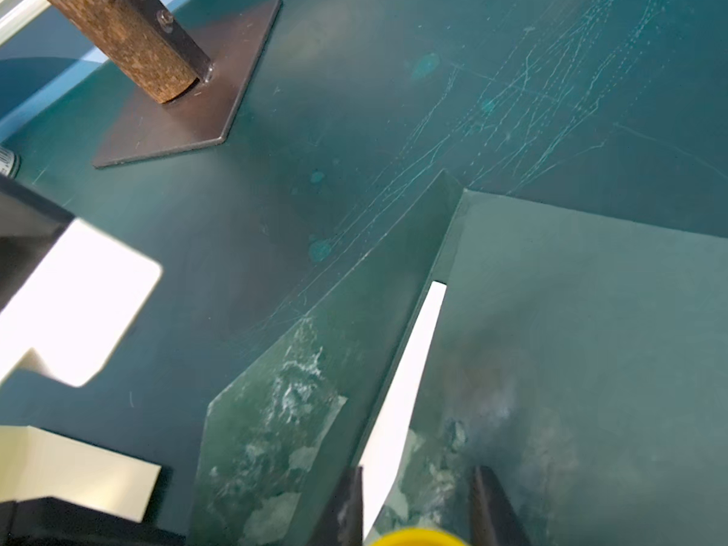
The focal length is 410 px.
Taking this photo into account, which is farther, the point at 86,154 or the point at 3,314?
the point at 86,154

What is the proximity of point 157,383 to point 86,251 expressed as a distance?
145 millimetres

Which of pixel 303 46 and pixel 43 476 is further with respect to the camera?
pixel 303 46

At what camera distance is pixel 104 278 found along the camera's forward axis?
10.7 centimetres

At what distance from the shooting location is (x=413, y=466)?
0.153 meters

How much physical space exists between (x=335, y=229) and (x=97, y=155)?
278 mm

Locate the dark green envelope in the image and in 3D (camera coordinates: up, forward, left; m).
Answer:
(608, 364), at (-0.030, 0.136, -0.087)

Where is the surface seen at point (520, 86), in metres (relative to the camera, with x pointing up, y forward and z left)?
(0.092, 0.204, -0.083)

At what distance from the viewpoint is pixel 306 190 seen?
242 mm

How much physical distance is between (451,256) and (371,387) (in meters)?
0.064

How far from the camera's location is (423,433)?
155 millimetres

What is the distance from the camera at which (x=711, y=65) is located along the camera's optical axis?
0.163 m

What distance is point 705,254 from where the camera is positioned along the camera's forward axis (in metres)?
0.135

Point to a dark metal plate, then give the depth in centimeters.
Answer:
(195, 92), 34.9 centimeters

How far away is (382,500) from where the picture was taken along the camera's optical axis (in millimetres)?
153

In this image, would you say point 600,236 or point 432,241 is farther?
point 432,241

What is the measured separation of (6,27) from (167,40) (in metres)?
0.252

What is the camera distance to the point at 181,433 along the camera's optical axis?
208 mm

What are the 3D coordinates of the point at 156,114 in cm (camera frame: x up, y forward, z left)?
(12.6, 36.1, 17.3)
